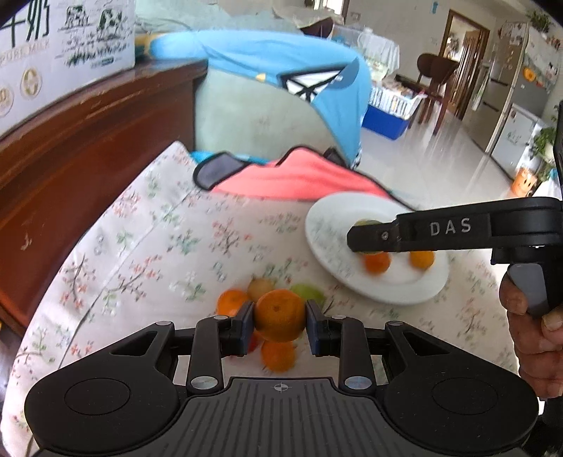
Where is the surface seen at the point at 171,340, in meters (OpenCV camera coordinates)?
(-0.041, 0.036, 0.087)

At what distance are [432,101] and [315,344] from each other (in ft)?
9.99

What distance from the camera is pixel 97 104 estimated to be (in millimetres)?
193

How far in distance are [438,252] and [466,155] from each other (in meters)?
2.34

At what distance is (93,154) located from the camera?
229mm

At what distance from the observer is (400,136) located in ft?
5.76

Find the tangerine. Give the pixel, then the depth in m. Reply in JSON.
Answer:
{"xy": [280, 315], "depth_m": 0.130}

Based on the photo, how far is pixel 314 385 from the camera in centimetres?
6.1

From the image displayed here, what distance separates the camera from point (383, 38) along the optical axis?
169.1 cm

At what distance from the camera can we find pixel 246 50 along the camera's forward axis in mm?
355

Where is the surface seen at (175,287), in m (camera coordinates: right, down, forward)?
(-0.108, 0.045, 0.250)

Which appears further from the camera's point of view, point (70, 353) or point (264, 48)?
point (264, 48)

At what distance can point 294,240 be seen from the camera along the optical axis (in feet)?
1.06

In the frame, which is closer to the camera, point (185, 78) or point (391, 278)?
point (391, 278)

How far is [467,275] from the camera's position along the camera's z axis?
1.058 feet

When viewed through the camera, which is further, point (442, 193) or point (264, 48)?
point (442, 193)

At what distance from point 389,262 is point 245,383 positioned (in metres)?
0.26

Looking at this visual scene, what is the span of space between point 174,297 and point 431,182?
146.3cm
